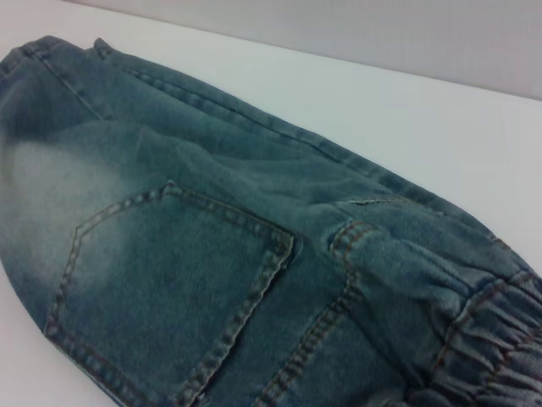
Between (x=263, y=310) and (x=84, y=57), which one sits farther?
(x=84, y=57)

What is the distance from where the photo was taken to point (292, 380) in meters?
0.249

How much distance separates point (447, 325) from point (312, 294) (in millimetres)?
70

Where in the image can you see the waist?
(483, 338)

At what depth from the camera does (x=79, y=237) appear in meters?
0.326

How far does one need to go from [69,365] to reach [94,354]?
1.9 centimetres

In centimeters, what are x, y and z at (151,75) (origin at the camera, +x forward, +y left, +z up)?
(44.0, 10.7, 11.0)

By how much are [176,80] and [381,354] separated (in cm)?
28.3

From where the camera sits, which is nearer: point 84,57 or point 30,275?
point 30,275

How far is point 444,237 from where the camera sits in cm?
27.0

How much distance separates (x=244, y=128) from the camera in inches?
14.78

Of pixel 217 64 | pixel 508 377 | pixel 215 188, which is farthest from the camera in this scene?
pixel 217 64

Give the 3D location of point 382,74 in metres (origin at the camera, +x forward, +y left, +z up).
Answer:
(0.393, -0.080, 0.099)

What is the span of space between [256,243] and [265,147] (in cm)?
8.8

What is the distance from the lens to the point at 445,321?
0.239 meters

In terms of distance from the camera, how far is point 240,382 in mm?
255

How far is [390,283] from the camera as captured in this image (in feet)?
0.830

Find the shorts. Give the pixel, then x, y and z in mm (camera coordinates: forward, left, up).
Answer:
(212, 254), at (300, 38, -29)

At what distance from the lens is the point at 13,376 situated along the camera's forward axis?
0.296 m
